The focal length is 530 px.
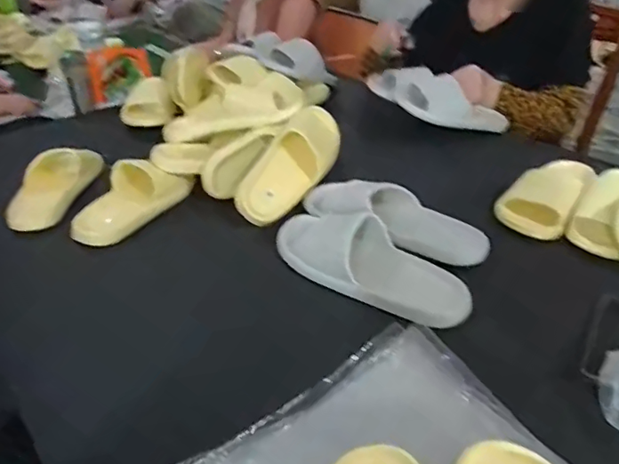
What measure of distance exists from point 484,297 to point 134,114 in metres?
0.841

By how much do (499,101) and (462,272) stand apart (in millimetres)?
570

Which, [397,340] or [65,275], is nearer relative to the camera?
[397,340]

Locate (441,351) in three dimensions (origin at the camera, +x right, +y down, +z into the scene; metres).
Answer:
(0.135, 0.122, 0.540)

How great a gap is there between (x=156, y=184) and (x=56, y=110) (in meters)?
0.864

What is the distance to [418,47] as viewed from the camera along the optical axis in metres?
1.531

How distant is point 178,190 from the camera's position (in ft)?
2.927

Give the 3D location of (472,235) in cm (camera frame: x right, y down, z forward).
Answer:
(23.1, 0.4, 74.9)

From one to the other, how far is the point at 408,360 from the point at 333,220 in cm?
25.1

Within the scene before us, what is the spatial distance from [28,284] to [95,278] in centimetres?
10.0

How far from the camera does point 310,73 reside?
1.267 m

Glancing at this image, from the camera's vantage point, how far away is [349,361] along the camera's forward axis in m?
0.556

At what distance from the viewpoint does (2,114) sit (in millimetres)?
1423

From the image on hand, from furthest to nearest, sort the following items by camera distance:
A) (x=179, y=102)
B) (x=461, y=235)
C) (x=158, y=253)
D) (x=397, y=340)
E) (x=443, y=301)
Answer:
(x=179, y=102)
(x=158, y=253)
(x=461, y=235)
(x=443, y=301)
(x=397, y=340)

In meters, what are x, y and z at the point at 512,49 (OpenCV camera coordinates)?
(0.579, -0.520, 1.503)

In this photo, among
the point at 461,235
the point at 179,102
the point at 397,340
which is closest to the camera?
the point at 397,340

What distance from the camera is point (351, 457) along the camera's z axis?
0.459 meters

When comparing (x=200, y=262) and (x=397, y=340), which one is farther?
(x=200, y=262)

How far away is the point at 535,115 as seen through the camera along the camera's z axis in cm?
114.3

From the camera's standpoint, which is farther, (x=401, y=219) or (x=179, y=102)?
(x=179, y=102)

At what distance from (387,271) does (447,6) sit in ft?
3.492

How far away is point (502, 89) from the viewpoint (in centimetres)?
113.8

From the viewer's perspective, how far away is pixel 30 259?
2.666 ft
